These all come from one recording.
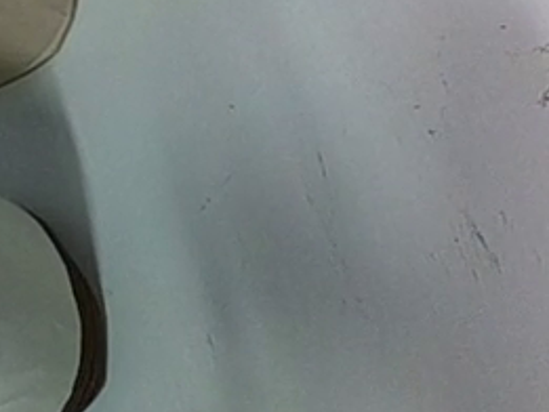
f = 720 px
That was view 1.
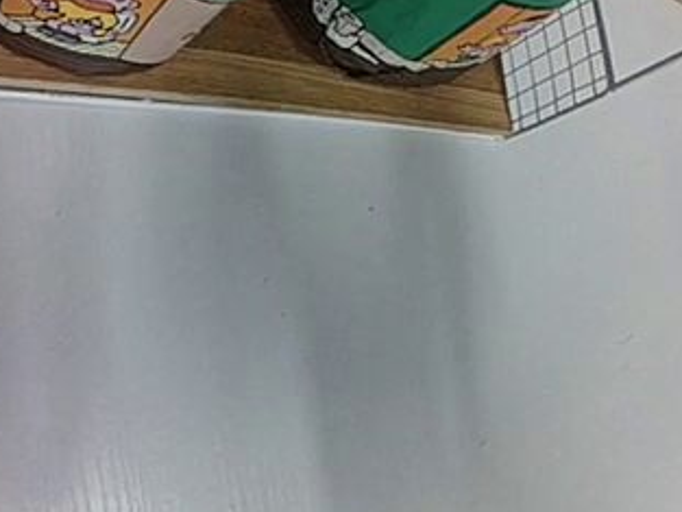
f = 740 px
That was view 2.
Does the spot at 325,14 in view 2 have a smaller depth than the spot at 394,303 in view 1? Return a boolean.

false

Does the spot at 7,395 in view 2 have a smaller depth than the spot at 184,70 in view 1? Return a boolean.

true

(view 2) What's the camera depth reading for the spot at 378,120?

roughly 33.3 centimetres

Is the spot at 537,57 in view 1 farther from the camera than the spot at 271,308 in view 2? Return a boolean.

false

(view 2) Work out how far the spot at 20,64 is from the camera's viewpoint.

roughly 24.7 centimetres

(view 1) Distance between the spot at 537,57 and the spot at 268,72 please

roughly 9.9 centimetres

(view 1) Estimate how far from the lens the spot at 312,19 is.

roughly 26.7 centimetres

